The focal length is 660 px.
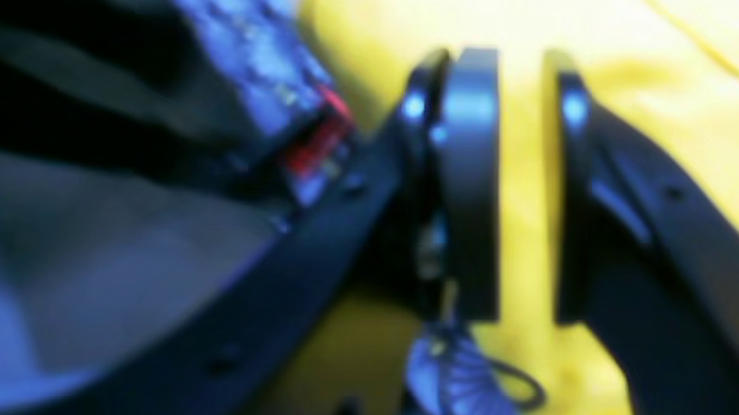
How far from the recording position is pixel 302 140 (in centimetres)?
24.7

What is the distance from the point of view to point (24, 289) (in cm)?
159.1

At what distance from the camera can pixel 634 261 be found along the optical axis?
0.252 feet

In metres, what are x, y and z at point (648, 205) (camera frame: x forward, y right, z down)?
(0.075, 0.034, 0.000)

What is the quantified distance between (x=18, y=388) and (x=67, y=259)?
1365 mm

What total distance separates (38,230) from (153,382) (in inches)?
65.88

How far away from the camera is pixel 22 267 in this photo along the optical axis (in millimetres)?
1607

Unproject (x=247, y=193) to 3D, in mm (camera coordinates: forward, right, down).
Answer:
(260, -43, -6)

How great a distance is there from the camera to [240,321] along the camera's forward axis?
0.225ft

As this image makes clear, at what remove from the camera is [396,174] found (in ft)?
0.296

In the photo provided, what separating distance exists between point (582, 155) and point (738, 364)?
0.040 meters

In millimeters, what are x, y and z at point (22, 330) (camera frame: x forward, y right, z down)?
(1572, -692, 245)

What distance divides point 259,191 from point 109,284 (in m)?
1.307

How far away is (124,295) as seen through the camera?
1444 millimetres

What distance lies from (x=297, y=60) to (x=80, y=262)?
1.379 metres

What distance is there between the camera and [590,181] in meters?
0.085

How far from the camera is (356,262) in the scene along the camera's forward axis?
0.077m
